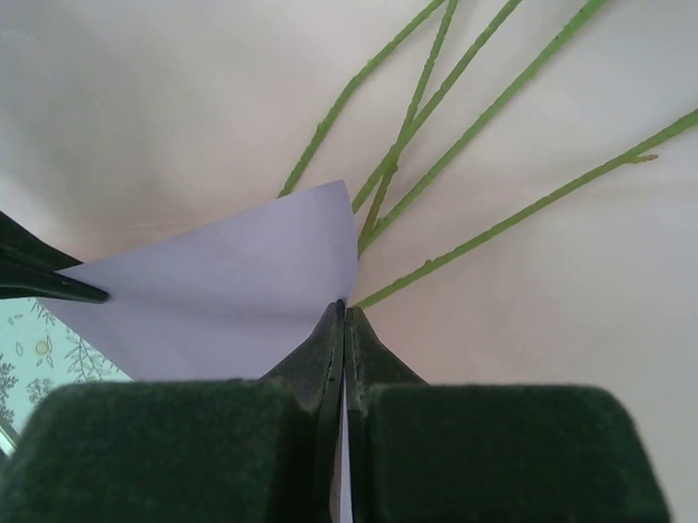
Distance from the claw tips to the paper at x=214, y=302 is estimated at 7.3 centimeters.
